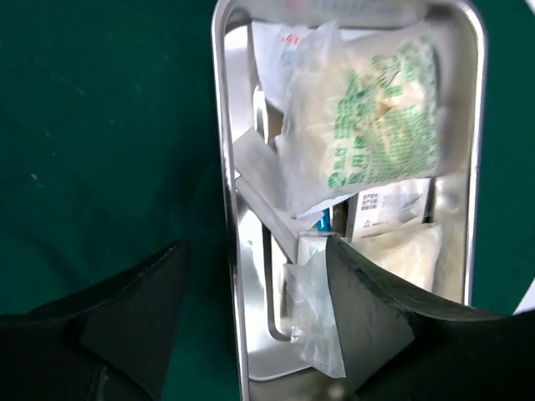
If I put my fingers on the left side of the steel instrument located at (x=271, y=288), from the camera's view, are they between the steel instrument located at (x=271, y=288) and the small printed sachet located at (x=389, y=209)? Answer in JSON.

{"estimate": "no"}

If a robot asked for the item further right, in the camera's view, chose wrongly, which did it take, the small printed sachet located at (x=389, y=209) or the steel instrument located at (x=271, y=288)? Answer in JSON.

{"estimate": "the steel instrument"}

If you scatter-plot the objects' pixel coordinates on matplotlib's default y-up axes without inverting them, which of the small printed sachet located at (x=389, y=209) or the steel instrument located at (x=271, y=288) is plotted higher? Answer in JSON.

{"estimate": "the steel instrument"}

In a Cartesian frame with y pointing up over the image, would subtracting the y of the small printed sachet located at (x=389, y=209) from the y of the steel instrument located at (x=271, y=288) give a positive or negative number? Answer in JSON.

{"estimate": "negative"}

